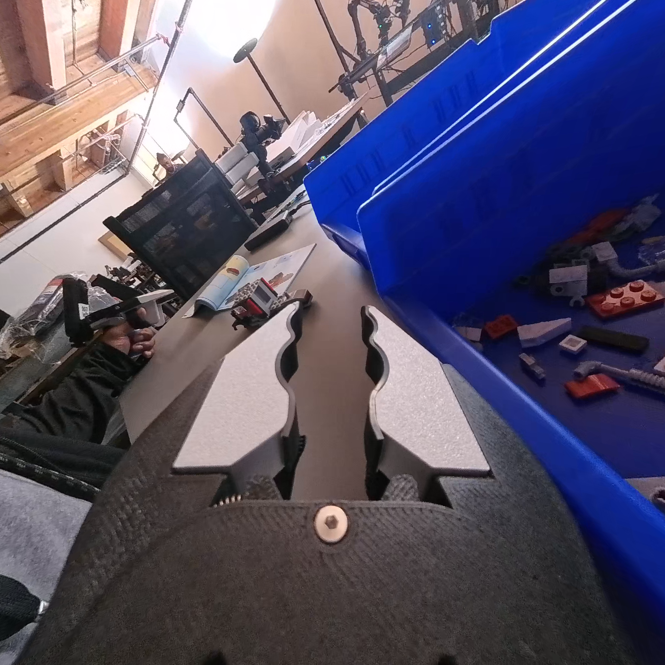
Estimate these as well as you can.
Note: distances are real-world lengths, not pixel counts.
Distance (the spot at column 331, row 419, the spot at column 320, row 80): 490.1 centimetres.
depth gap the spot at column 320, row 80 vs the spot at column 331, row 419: 350.5 centimetres.
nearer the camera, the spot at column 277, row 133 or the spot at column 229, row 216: The spot at column 229, row 216.
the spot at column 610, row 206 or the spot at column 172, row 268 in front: The spot at column 610, row 206.
